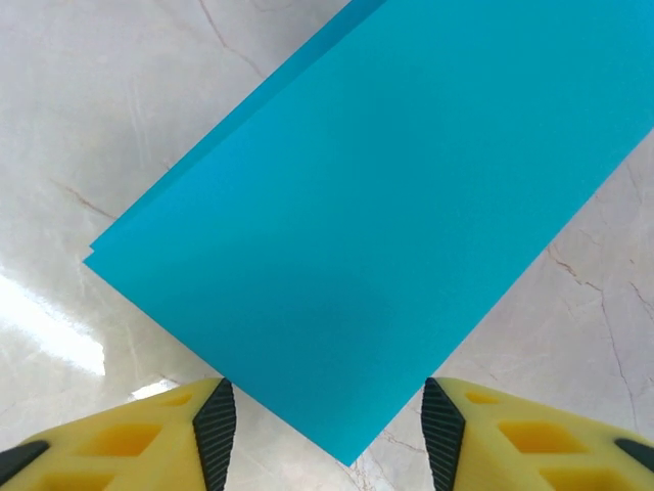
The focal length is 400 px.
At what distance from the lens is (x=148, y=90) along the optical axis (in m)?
0.092

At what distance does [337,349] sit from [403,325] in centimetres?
1.4

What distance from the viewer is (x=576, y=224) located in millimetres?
143

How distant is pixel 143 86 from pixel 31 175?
32 mm

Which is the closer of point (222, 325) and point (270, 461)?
point (222, 325)

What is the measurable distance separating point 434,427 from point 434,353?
0.016 meters

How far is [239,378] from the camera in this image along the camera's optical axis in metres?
0.076

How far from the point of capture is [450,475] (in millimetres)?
75

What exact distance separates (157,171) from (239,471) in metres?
0.091

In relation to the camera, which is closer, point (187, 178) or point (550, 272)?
point (187, 178)

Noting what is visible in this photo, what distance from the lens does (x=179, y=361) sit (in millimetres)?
108

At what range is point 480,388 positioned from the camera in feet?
0.269

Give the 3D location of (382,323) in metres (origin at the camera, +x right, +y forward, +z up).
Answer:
(0.012, 0.081, -0.016)

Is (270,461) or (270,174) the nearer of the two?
(270,174)

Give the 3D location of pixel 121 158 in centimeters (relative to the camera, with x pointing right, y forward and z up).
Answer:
(-4.7, 9.3, 2.1)

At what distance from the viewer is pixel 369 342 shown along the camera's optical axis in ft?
0.266

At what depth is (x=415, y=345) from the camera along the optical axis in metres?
0.084
